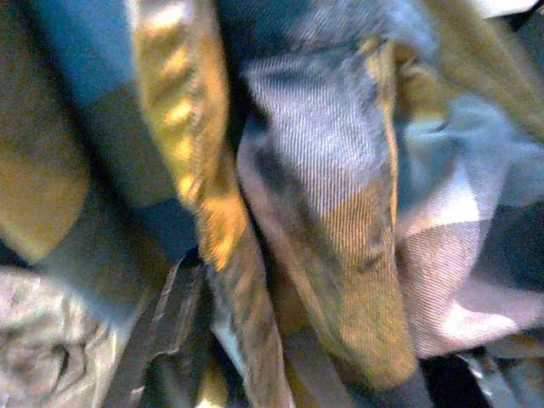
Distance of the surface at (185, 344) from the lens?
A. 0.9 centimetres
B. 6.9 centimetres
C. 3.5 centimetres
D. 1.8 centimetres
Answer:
B
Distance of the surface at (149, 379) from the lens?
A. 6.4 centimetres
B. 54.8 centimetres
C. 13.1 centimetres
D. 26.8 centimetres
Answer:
A
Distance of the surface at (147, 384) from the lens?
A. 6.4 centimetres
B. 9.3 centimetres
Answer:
A
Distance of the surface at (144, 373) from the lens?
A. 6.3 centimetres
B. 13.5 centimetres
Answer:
A
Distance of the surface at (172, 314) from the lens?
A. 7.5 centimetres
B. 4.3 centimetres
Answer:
A
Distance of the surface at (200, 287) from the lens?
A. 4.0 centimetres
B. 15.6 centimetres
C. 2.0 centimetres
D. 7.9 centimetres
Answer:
D
